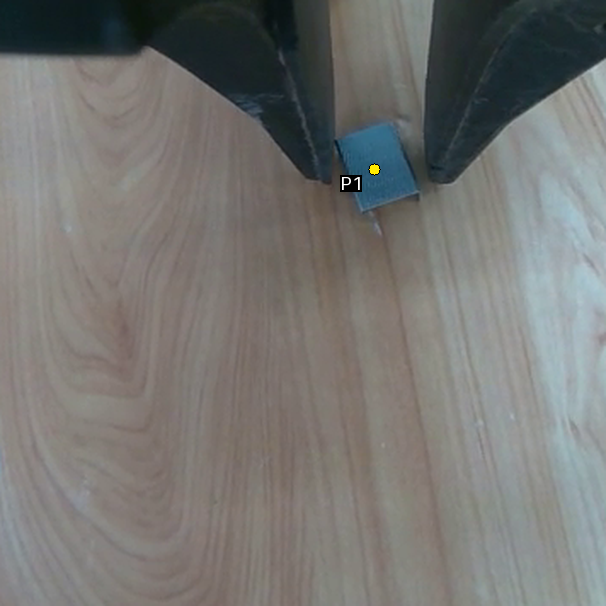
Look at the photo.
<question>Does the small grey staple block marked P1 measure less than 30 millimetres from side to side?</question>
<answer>Yes.</answer>
